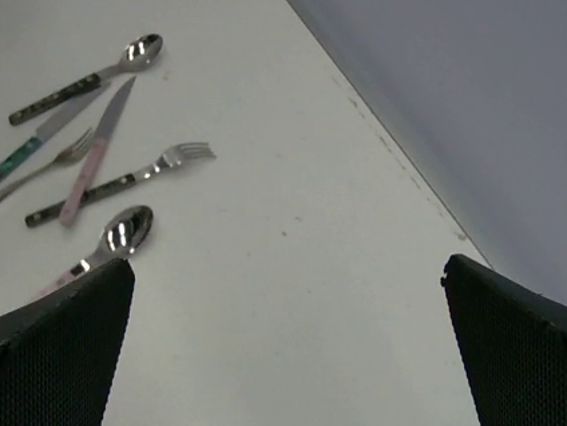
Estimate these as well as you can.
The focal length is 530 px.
**Question:** What's the distance to pixel x=195, y=217 from the camera position?
(A) 85.5 cm
(B) 56.8 cm
**Answer:** B

**Question:** What is the depth value of pixel x=348, y=165?
(A) 27.9 cm
(B) 18.2 cm
(C) 65.3 cm
(D) 42.6 cm
**Answer:** C

**Question:** Who's closer to the camera, pixel x=170, y=93 or pixel x=173, y=307?
(A) pixel x=170, y=93
(B) pixel x=173, y=307
**Answer:** B

**Question:** How far into the scene is pixel x=151, y=83, counting from the camera?
(A) 26.6 cm
(B) 41.9 cm
(C) 103.8 cm
(D) 65.9 cm
**Answer:** D

